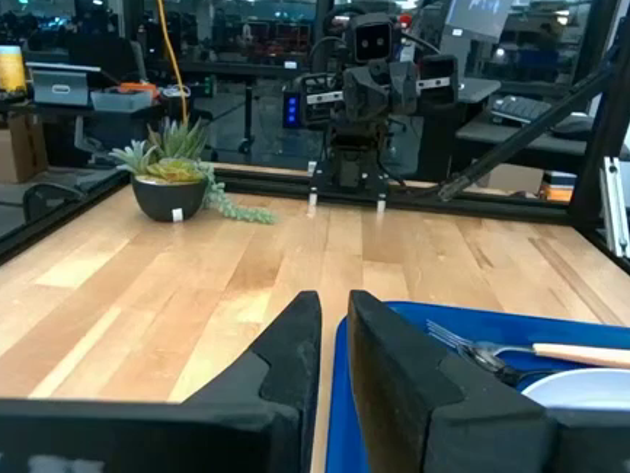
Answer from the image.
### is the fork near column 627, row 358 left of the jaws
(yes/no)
No.

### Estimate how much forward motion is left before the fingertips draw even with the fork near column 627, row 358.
The fork near column 627, row 358: 0.239 m.

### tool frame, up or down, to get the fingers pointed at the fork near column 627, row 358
Shift down.

